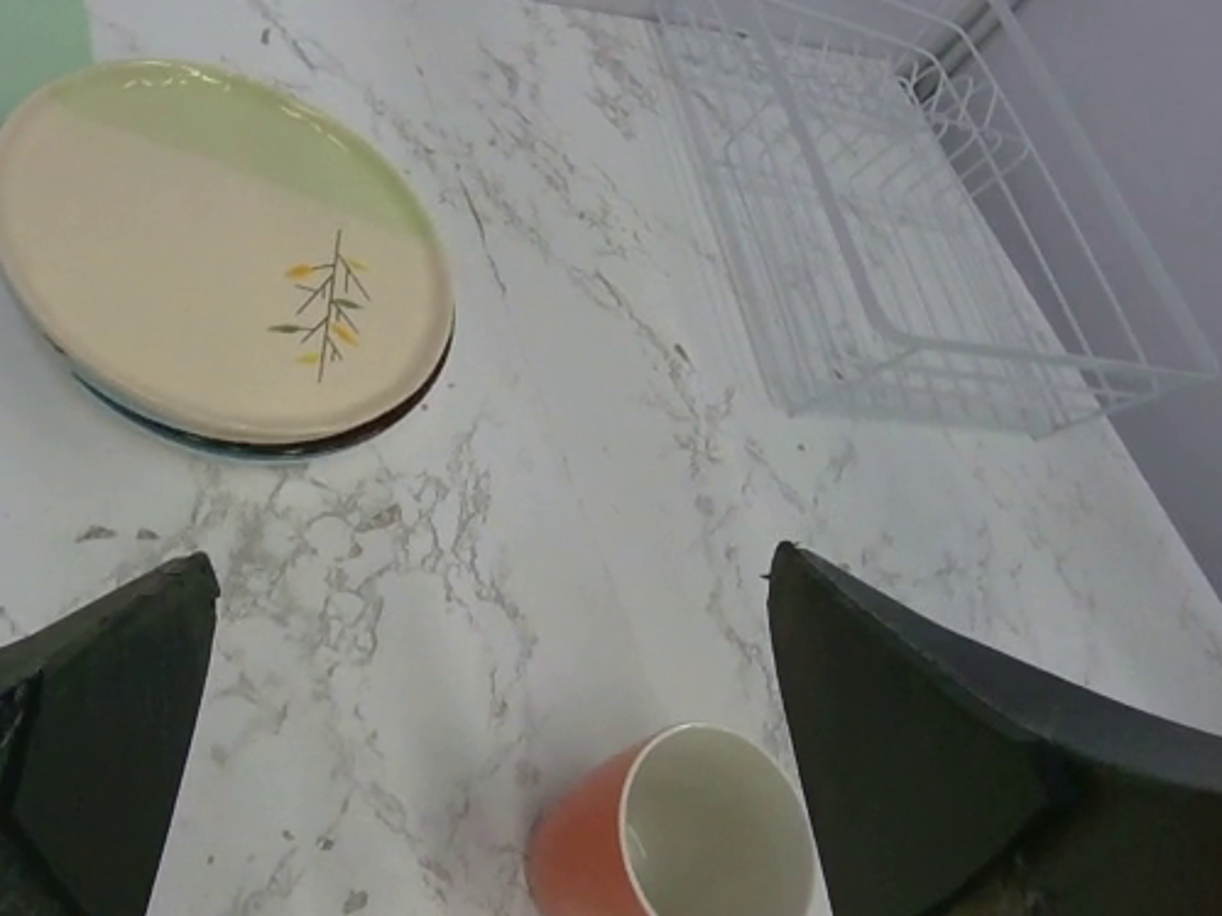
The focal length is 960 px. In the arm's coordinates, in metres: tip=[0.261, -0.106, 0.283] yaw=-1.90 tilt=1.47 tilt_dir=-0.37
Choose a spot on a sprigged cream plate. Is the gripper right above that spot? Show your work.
Sprigged cream plate: pixel (231, 268)
Where the gripper would land: (227, 871)
Gap right in the image ~ -0.043 m
Gap up in the image ~ 0.246 m
Image right, in the arm's axes = (cos(yaw), sin(yaw)) = (cos(-1.90), sin(-1.90)) = (-0.323, -0.946)
Image up, in the arm's axes = (-sin(yaw), cos(yaw)) = (0.946, -0.323)
Move = gap right * image right + gap up * image up = -0.043 * (-0.323, -0.946) + 0.246 * (0.946, -0.323) = (0.247, -0.039) m
Target = tip + move = (0.261, -0.106) + (0.247, -0.039) = (0.508, -0.145) m
Distance to move = sqrt(0.247**2 + (-0.039)**2) = 0.250 m
Lined up (within 0.02 m)? 0.250 >= 0.02, so no
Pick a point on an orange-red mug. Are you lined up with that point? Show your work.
Orange-red mug: pixel (672, 860)
Where the gripper would land: (227, 871)
Gap right in the image ~ 0.174 m
Gap up in the image ~ 0.009 m
Image right, in the arm's axes = (cos(yaw), sin(yaw)) = (cos(-1.90), sin(-1.90)) = (-0.323, -0.946)
Image up, in the arm's axes = (-sin(yaw), cos(yaw)) = (0.946, -0.323)
Move = gap right * image right + gap up * image up = 0.174 * (-0.323, -0.946) + 0.009 * (0.946, -0.323) = (-0.048, -0.168) m
Target = tip + move = (0.261, -0.106) + (-0.048, -0.168) = (0.213, -0.274) m
Distance to move = sqrt((-0.048)**2 + (-0.168)**2) = 0.175 m
Lined up (within 0.02 m)? 0.175 >= 0.02, so no
